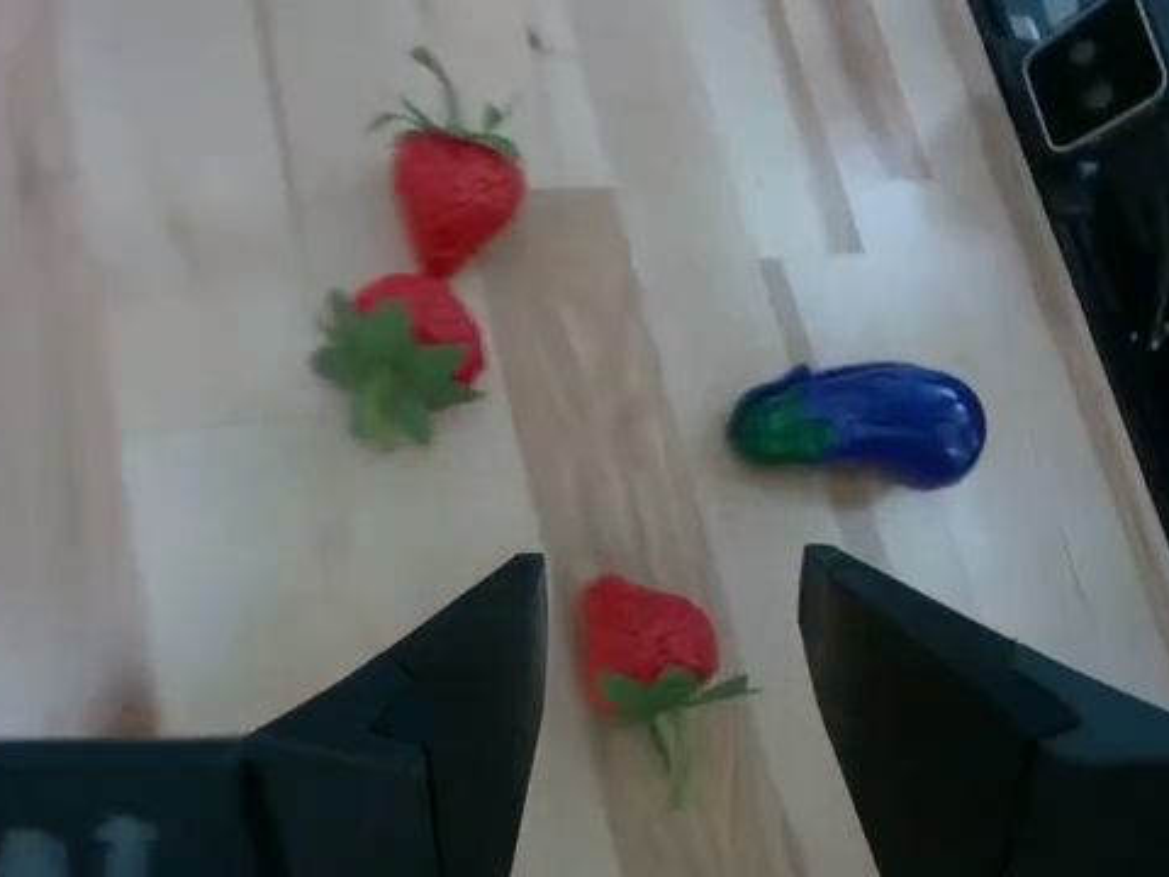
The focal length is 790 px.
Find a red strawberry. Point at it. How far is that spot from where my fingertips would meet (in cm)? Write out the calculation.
Where the fingertips would meet: pixel (670, 585), depth ≈ 11.0 cm
Red strawberry: pixel (439, 317), depth ≈ 17.3 cm
Forward = object depth - fingertip depth = 17.3 - 11.0 = 6.3 cm
Right of the fingertips ≈ -4.5 cm
Down from the fingertips ≈ -4.7 cm
Total distance = √(forward² + right² + down²) = √(6.3² + (-4.5)² + (-4.7)²) = 9.1 cm
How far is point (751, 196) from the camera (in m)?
0.25
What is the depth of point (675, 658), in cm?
17.0
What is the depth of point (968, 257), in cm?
28.4
